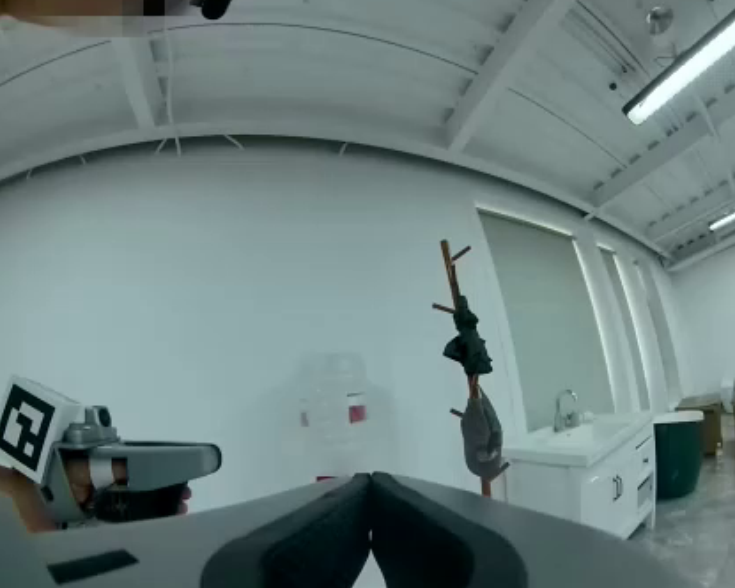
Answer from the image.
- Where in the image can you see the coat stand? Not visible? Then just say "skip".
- <466, 344>
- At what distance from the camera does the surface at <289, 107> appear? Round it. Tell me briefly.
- The camera is 1.5m from the surface at <289, 107>.
